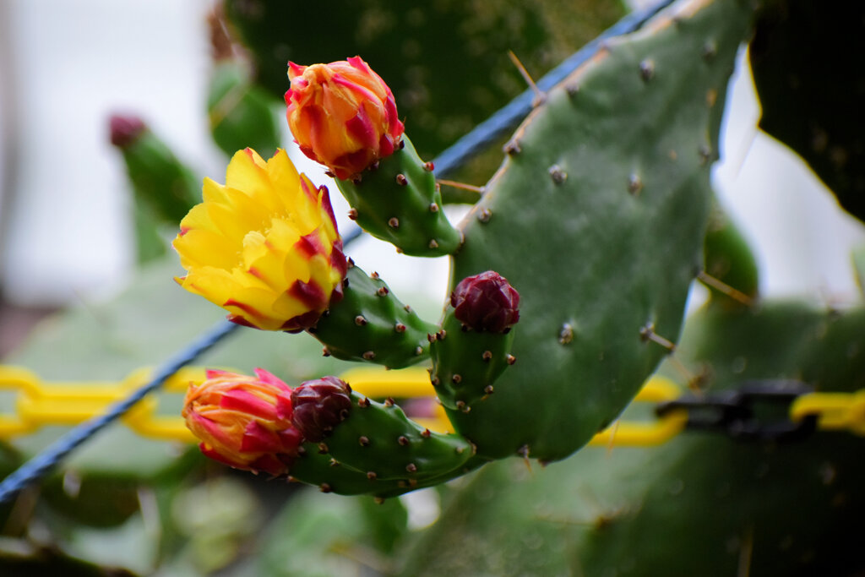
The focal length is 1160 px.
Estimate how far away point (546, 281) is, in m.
0.402
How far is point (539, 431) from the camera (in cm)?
38.7
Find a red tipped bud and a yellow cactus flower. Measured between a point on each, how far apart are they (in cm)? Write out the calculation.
Red tipped bud: at (343, 115), depth ≈ 32.7 cm
Yellow cactus flower: at (263, 245), depth ≈ 31.5 cm
Offset across the image ≈ 4.2 cm
Depth offset = 32.7 − 31.5 = 1.2 cm
Straight-line distance = √(offset across the image² + depth offset²) = √(4.2² + 1.2²) = 4.4 cm
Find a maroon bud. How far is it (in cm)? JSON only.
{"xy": [486, 302], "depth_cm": 33.3}
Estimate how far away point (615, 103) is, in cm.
43.9
